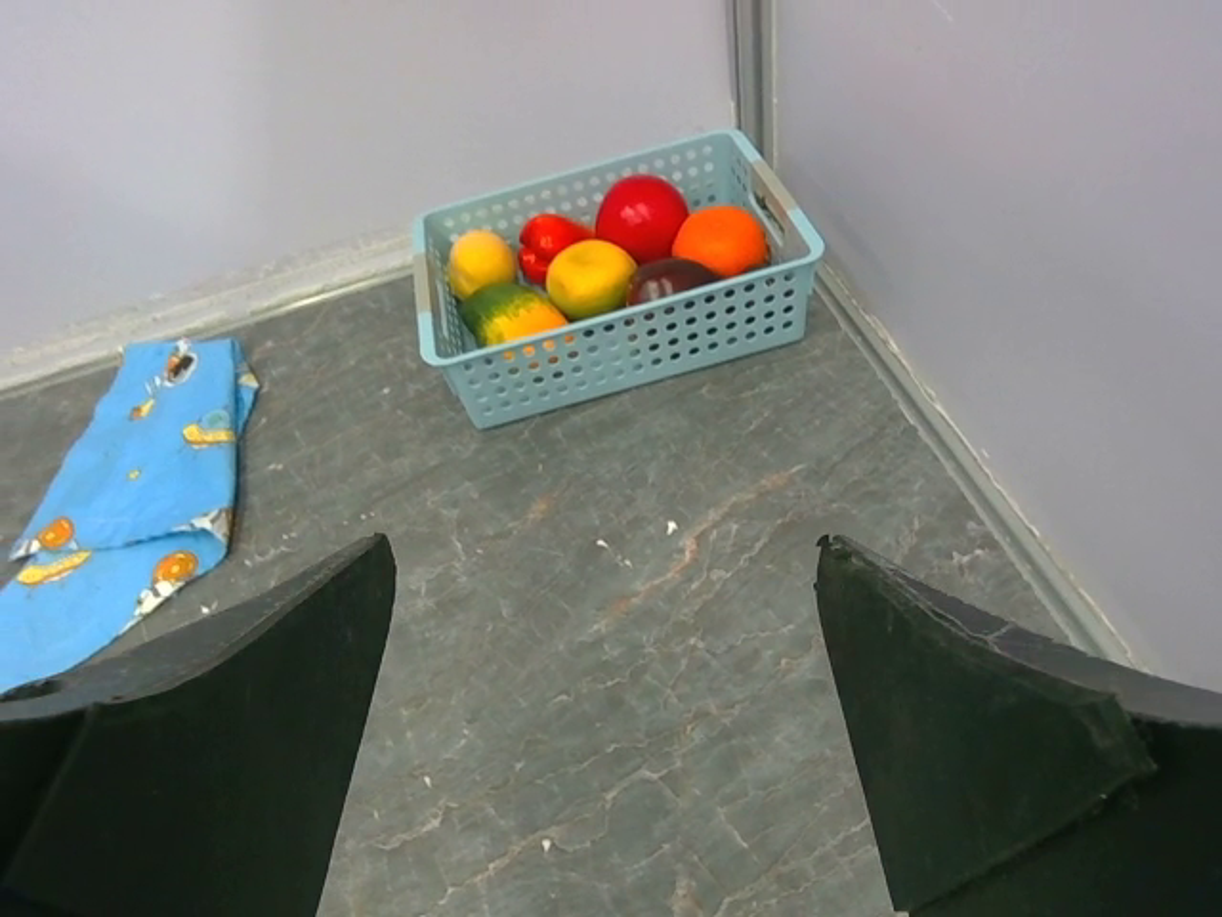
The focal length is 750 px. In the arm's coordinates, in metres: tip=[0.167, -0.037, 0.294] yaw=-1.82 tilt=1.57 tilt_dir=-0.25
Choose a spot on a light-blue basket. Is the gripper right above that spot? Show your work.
Light-blue basket: at (749, 314)
Where the gripper would land: (718, 853)
Offset right in the image ≈ 0.060 m
Offset up in the image ≈ 0.348 m
Image right, in the arm's axes = (cos(yaw), sin(yaw)) = (cos(-1.82), sin(-1.82)) = (-0.247, -0.969)
Image up, in the arm's axes = (-sin(yaw), cos(yaw)) = (0.969, -0.247)
Move = offset right · image right + offset up · image up = 0.060 · (-0.247, -0.969) + 0.348 · (0.969, -0.247) = (0.322, -0.144) m
Target = tip + move = (0.167, -0.037) + (0.322, -0.144) = (0.489, -0.181) m
Length of the move = √(0.322² + (-0.144)²) = 0.353 m
Lined up (within 0.02 m)? 0.353 ≥ 0.02, so no
